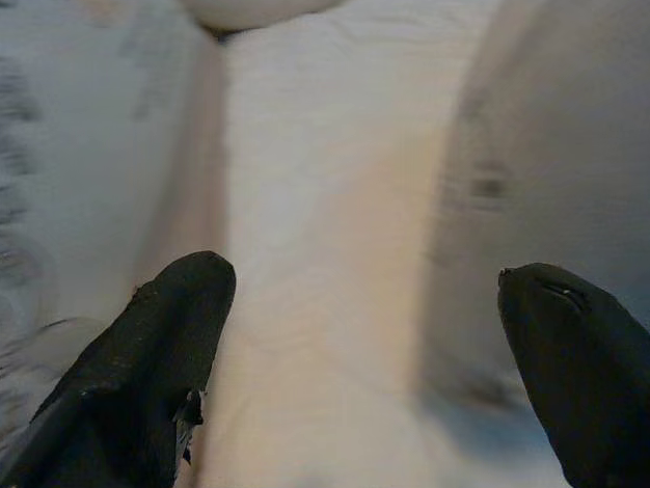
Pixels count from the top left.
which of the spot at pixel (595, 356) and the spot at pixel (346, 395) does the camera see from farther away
spot at pixel (346, 395)

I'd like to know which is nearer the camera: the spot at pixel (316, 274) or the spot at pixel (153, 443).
spot at pixel (153, 443)

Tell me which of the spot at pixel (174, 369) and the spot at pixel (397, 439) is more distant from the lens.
spot at pixel (397, 439)

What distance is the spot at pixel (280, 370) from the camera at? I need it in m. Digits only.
0.344

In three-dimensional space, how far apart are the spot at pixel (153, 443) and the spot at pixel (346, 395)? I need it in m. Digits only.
0.266

